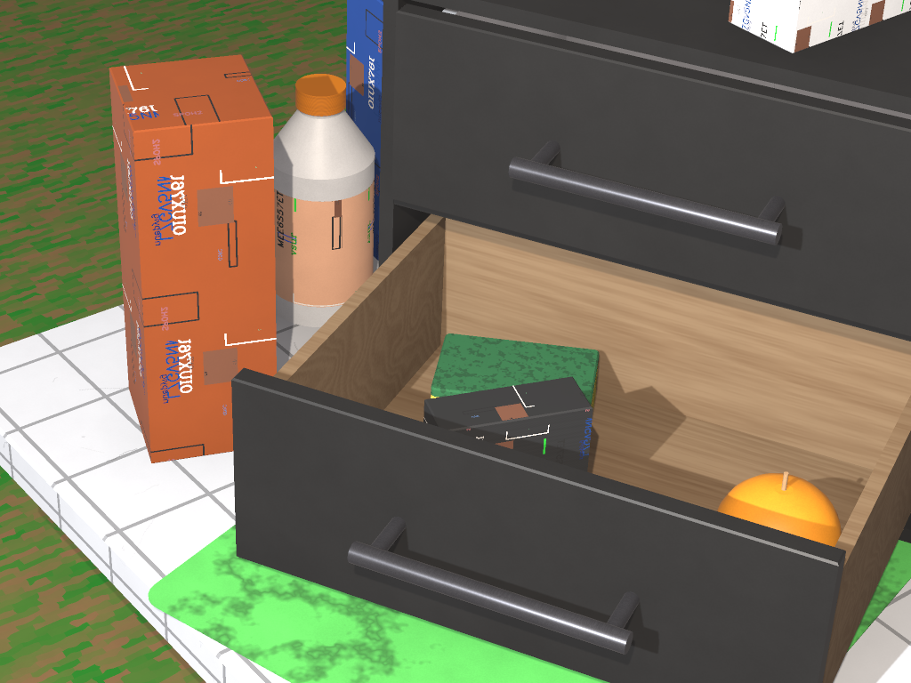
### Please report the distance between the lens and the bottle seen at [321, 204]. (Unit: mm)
1240 mm.

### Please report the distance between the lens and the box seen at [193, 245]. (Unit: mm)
1096 mm.

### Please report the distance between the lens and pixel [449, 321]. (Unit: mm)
1243 mm.

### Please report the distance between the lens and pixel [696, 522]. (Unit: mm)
942 mm.

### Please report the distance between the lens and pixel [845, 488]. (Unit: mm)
1150 mm.

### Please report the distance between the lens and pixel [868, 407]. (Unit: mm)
1146 mm.

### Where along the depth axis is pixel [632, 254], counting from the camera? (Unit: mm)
1100 mm.

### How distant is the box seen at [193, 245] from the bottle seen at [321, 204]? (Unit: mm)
158 mm.

